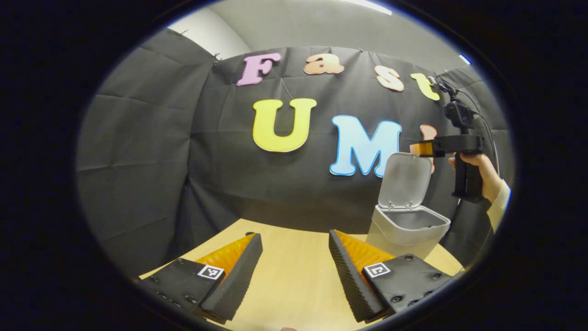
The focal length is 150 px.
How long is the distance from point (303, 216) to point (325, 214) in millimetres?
124

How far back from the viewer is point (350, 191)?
73.0 cm

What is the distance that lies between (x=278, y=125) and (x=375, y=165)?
57.5 cm

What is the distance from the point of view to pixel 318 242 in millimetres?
679

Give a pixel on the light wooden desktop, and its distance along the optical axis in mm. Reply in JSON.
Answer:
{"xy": [294, 276], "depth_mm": 413}

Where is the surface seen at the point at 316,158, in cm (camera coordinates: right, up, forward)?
(11.6, 7.1, 74.2)

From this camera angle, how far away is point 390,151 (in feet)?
2.237

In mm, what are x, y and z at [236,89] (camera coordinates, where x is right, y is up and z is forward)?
(-377, 608, 788)

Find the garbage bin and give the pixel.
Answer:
(404, 227)

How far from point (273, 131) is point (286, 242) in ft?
2.164

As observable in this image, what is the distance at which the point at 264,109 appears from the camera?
2.464 ft

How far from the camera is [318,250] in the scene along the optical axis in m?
0.598

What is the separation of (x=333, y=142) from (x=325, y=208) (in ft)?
1.301

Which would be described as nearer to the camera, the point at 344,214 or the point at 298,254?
the point at 298,254

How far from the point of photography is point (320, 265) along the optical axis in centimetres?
48.2

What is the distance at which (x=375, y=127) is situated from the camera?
0.695 m

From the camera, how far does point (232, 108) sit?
2.601 feet

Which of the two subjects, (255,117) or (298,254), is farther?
(255,117)

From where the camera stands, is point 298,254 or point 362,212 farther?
point 362,212
